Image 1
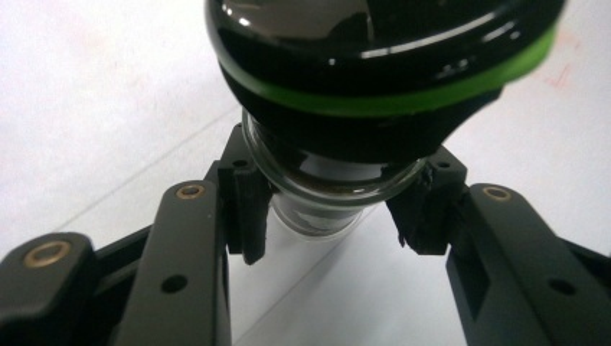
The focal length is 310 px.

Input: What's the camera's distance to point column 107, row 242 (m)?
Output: roughly 0.143 metres
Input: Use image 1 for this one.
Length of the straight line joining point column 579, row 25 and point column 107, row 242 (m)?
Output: roughly 0.319 metres
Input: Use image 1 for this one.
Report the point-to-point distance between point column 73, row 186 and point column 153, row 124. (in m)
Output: roughly 0.048 metres
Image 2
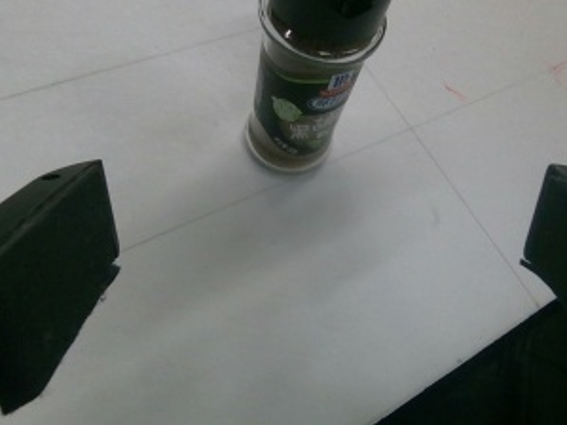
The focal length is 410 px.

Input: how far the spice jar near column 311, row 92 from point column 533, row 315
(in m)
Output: roughly 0.141 metres
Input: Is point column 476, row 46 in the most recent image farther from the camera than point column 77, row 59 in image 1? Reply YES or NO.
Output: YES
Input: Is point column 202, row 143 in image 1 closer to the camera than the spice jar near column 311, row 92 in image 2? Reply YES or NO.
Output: NO
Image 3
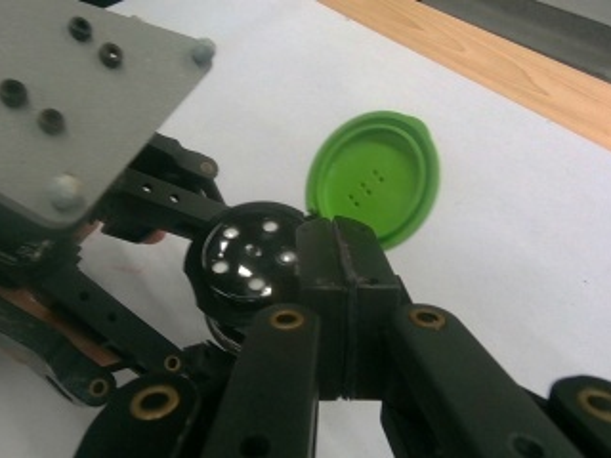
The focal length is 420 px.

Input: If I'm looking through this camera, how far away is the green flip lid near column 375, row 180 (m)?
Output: roughly 0.119 metres
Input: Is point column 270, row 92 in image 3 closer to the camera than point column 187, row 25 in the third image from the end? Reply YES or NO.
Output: NO
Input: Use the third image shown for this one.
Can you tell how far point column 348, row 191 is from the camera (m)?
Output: roughly 0.123 metres
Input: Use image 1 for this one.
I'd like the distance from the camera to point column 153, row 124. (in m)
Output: roughly 0.167 metres
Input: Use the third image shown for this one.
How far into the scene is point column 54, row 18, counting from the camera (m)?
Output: roughly 0.066 metres
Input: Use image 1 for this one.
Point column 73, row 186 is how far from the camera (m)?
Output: roughly 0.152 metres
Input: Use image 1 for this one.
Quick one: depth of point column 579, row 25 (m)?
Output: roughly 0.213 metres
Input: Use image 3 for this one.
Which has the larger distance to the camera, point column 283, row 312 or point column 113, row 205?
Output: point column 113, row 205
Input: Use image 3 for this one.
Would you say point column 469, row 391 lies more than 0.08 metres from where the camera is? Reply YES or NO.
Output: NO
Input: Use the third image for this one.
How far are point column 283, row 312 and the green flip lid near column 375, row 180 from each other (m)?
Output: roughly 0.052 metres
